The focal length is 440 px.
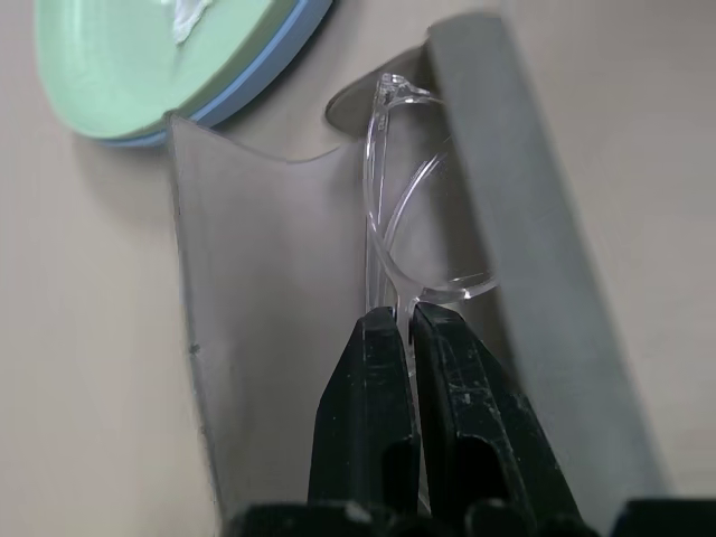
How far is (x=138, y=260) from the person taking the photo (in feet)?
0.65

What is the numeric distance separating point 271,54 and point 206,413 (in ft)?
0.41

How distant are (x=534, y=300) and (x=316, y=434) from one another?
5.4 centimetres

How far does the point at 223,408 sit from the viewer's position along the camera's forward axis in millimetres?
93

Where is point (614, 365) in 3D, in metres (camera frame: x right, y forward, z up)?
(0.051, 0.088, -0.019)

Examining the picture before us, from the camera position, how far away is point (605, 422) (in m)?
0.08

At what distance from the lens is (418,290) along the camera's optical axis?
12.1 centimetres

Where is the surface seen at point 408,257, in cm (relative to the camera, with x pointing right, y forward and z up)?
(1.4, 12.6, 0.4)

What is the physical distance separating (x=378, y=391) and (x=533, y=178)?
62mm

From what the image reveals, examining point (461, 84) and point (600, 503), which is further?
point (461, 84)

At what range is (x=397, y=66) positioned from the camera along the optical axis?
0.459ft

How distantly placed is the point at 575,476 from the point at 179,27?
0.777ft

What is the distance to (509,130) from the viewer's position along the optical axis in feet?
0.34

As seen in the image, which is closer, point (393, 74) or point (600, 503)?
point (600, 503)

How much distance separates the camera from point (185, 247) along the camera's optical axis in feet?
0.32

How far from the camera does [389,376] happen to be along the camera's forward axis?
0.233 feet

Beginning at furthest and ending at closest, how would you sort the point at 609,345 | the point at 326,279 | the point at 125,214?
the point at 125,214 → the point at 326,279 → the point at 609,345

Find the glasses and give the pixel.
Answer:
(387, 213)
